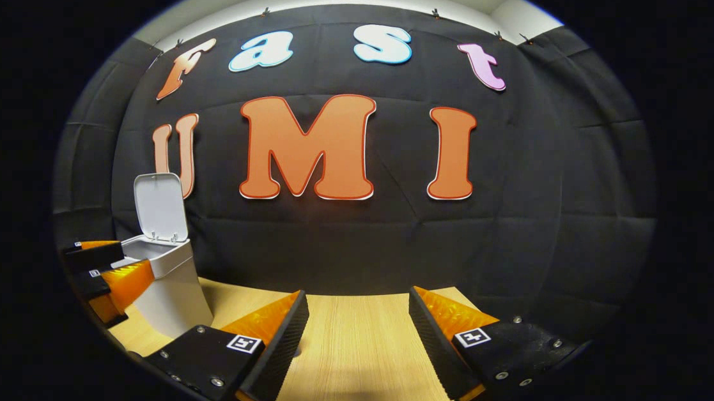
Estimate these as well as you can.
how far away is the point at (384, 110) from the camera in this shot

509 mm, roughly.

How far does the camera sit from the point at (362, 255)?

It's about 599 mm away.

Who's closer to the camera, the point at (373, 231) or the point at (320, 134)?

The point at (320, 134), by the look of it.

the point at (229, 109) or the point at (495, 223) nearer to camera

That's the point at (229, 109).

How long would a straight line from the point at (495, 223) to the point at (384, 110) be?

roughly 576 mm

